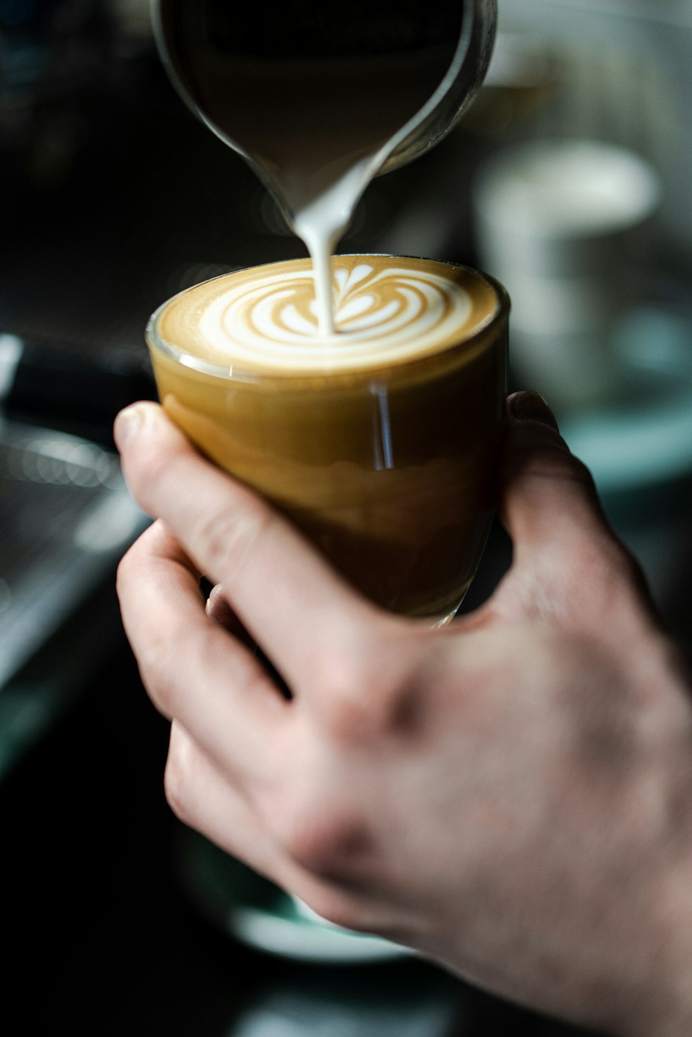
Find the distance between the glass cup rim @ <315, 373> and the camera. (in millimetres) approximately 378mm
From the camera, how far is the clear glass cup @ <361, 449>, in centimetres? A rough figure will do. approximately 38cm
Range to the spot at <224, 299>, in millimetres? approximately 430mm
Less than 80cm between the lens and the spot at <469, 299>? yes
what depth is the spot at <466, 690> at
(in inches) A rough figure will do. approximately 13in
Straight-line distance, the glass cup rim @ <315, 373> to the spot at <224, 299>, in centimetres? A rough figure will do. approximately 6cm
